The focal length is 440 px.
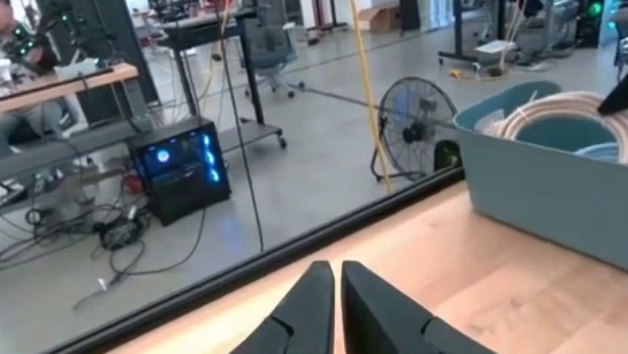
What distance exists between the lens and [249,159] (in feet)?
11.11

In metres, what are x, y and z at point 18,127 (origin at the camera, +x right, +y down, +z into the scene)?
(-1.787, -0.301, 2.546)

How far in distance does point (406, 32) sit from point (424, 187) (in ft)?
21.14

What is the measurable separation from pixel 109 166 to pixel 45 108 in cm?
50.1

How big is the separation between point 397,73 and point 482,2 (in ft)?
4.52

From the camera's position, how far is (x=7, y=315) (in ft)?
6.51

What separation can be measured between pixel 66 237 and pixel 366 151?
6.832 ft

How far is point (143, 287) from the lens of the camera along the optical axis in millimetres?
2031

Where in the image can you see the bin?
(585, 195)

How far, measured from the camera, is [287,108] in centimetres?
446.4

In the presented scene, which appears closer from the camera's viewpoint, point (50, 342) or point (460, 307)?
point (460, 307)

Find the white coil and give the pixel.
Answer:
[572, 120]

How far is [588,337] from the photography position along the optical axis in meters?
0.36

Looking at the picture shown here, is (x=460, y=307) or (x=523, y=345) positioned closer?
(x=523, y=345)

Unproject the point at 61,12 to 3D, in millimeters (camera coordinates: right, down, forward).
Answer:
(-1605, -1040, 2724)

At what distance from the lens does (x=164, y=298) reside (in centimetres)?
46.4

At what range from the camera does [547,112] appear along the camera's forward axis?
49.7cm

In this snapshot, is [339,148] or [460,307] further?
[339,148]

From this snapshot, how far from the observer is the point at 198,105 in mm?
3328
